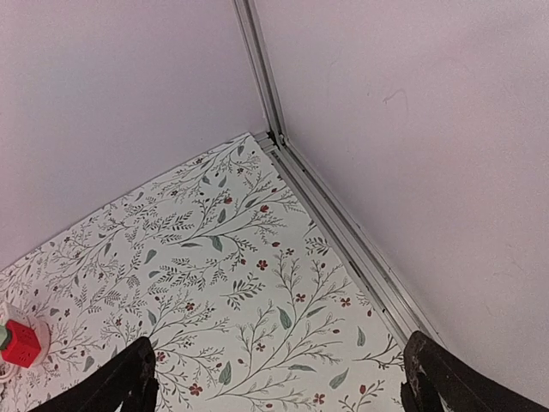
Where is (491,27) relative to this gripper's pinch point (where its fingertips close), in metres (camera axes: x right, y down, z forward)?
(0.123, -0.154, 0.022)

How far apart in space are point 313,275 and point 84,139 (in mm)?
491

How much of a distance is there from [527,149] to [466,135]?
0.053 m

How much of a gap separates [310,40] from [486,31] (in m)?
0.241

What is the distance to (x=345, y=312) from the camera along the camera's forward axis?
36.3cm

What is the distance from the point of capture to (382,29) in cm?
20.3

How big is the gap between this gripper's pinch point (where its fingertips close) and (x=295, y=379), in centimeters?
28.2

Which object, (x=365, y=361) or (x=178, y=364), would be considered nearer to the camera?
(x=365, y=361)

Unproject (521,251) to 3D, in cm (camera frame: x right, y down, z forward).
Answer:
(18.6, 3.5, 16.6)

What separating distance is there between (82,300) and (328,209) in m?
0.484

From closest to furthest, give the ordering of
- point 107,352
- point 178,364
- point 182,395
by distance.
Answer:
1. point 182,395
2. point 178,364
3. point 107,352

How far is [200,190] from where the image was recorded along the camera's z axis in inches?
21.99

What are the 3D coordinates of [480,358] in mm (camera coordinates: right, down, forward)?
(236, 176, 247)

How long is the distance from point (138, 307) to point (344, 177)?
1.272 ft

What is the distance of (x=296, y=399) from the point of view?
303 mm

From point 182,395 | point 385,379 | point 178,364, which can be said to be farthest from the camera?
point 178,364

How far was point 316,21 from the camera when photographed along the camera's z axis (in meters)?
0.286

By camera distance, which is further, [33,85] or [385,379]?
[33,85]

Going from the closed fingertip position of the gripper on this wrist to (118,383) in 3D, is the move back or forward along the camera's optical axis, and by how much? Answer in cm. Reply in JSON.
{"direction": "back", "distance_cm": 2.6}

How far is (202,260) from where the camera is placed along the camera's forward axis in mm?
457

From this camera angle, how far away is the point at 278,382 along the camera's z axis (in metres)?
0.322

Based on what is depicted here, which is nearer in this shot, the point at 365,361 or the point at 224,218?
the point at 365,361

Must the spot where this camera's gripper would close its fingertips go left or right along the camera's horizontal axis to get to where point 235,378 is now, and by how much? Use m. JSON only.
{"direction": "left", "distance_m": 0.054}

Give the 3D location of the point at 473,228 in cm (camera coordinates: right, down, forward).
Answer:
(17.0, 2.1, 21.3)

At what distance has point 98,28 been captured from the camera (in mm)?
360

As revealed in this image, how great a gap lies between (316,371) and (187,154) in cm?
49.3

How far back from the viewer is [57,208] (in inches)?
21.40
